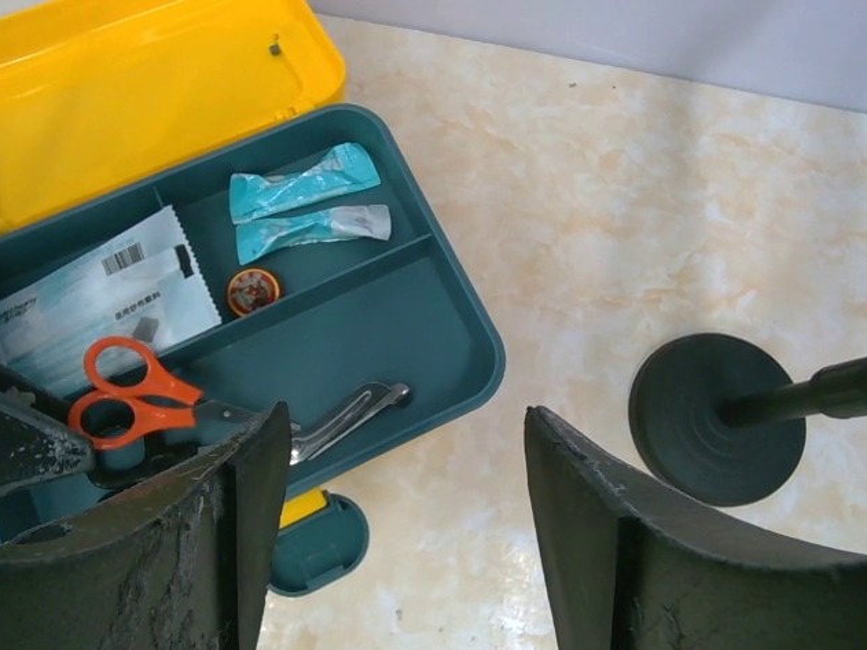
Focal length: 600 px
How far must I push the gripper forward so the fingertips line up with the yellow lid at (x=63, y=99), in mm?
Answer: Around 242 mm.
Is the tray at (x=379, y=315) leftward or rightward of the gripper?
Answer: Left.
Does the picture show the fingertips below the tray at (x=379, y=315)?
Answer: Yes.
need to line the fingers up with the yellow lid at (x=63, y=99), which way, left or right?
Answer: Left.
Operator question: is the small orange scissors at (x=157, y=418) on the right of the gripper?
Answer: No.
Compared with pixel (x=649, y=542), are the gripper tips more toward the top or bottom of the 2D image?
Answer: Top.
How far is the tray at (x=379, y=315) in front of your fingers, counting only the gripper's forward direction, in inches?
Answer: Around 4.3 in.
